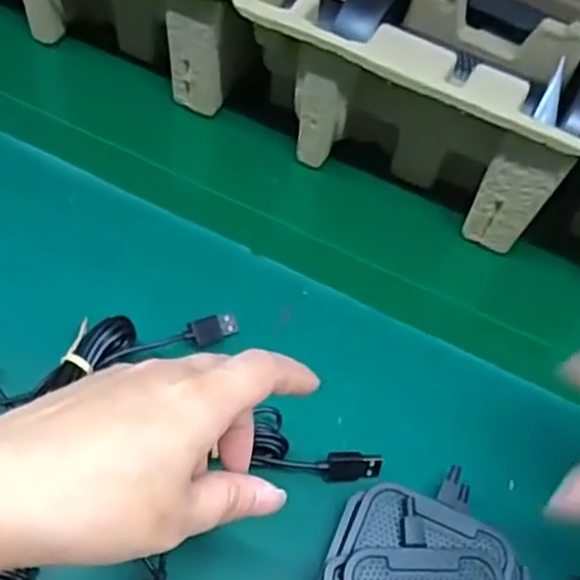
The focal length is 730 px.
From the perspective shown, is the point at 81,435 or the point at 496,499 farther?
the point at 496,499

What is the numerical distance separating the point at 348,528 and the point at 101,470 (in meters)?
0.19

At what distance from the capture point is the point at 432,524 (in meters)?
0.36

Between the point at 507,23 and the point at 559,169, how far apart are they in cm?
12.1

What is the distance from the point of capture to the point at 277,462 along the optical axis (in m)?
0.38

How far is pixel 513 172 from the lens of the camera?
0.45 meters

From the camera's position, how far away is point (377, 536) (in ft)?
1.16

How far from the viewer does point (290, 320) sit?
0.44 meters

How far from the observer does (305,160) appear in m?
0.52

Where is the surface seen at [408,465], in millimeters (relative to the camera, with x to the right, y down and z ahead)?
(65, 97, 397)

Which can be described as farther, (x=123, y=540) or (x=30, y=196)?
(x=30, y=196)

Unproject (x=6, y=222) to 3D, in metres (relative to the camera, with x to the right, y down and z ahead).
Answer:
(-0.182, -0.043, 0.460)

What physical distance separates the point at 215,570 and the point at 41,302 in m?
0.20

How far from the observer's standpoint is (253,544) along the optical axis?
1.181 ft

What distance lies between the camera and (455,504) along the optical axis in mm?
382

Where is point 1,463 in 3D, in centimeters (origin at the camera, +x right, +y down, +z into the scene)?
(-7.9, 4.8, 19.0)

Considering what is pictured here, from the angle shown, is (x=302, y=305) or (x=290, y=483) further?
(x=302, y=305)

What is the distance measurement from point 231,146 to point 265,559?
0.31m

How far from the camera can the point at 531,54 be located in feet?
1.58

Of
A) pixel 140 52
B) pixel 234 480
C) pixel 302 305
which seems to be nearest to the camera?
pixel 234 480

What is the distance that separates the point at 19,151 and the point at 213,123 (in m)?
0.14

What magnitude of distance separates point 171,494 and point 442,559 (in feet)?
0.58

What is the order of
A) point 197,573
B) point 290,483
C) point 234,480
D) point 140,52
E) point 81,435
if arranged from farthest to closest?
point 140,52 > point 290,483 > point 197,573 > point 234,480 > point 81,435
